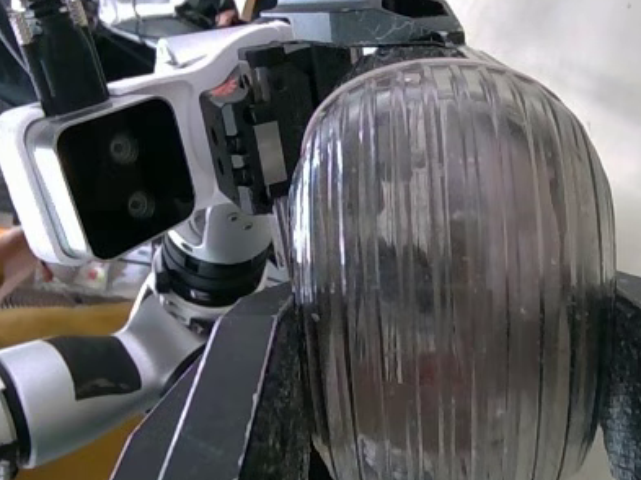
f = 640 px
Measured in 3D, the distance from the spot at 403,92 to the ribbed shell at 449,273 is twenty-five millimetres.
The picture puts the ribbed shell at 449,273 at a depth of seventy-six millimetres.
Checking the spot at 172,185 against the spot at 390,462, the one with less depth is the spot at 390,462.
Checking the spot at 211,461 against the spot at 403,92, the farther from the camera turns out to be the spot at 403,92.
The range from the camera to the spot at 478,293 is seventy-six millimetres.
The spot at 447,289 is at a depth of seventy-six millimetres.
